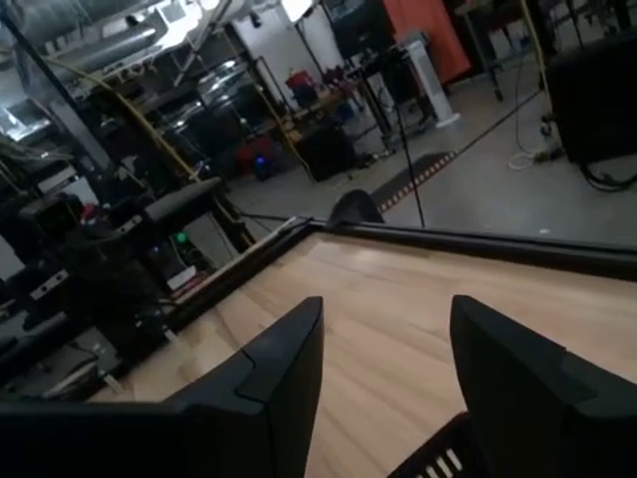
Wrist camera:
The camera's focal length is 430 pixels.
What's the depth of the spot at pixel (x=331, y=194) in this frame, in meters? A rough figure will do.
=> Depth: 4.5 m.
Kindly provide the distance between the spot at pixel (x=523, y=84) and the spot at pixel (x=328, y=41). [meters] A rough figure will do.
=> It's about 2.2 m.
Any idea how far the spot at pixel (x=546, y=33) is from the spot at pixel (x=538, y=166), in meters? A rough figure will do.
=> I'd say 0.8 m.
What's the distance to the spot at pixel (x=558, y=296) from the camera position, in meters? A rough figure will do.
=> It's 0.3 m away.
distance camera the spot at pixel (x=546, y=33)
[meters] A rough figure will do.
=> About 2.2 m from the camera.
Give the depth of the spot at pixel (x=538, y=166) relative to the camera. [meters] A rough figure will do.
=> Maybe 2.6 m.
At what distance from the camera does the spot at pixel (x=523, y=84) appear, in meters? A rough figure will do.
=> I'd say 4.4 m.
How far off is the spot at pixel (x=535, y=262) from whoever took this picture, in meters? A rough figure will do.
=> Around 0.4 m.
